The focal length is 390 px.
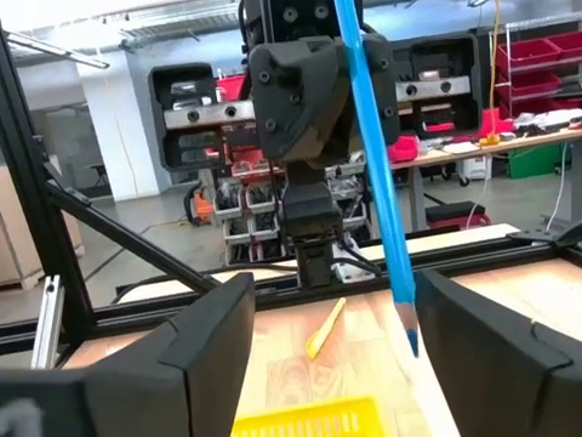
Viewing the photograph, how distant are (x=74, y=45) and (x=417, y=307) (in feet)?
18.785

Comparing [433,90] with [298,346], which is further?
[298,346]

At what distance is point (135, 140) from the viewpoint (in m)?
5.058

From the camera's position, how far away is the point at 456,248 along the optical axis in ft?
2.031

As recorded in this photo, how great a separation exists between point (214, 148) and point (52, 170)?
409 mm

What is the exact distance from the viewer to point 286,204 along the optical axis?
538mm

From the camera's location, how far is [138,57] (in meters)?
4.901

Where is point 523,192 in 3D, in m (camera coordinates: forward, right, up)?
(3.651, 2.199, 0.247)

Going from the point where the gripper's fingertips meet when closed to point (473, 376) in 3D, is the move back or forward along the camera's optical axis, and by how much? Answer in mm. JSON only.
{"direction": "back", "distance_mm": 33}

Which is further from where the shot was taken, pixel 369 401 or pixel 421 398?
pixel 421 398

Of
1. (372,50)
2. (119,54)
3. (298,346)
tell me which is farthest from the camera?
(119,54)

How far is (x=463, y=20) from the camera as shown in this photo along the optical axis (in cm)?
465.4

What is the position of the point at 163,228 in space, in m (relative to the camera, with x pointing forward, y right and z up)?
(4.101, -1.336, -0.108)

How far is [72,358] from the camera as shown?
53.0cm

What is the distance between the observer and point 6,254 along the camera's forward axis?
3319mm

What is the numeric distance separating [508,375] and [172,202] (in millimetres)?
5237

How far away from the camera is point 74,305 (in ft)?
1.834

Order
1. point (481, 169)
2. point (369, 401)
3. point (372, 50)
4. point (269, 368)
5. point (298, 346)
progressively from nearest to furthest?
point (372, 50) → point (369, 401) → point (269, 368) → point (298, 346) → point (481, 169)

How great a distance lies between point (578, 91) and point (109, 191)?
5335 mm

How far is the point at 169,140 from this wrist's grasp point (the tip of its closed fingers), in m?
0.145

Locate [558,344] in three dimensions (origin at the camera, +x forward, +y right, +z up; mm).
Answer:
(64, 44, -21)

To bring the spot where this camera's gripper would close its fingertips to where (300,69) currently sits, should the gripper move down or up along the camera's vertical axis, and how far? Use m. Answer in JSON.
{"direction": "up", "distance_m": 0.088}

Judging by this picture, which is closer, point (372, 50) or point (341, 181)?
point (372, 50)

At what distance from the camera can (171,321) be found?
2.93 inches

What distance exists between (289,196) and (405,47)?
0.331 meters

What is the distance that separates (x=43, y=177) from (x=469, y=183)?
14.746 feet

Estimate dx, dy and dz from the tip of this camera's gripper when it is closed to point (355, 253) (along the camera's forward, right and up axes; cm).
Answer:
(49.1, 8.8, -3.4)
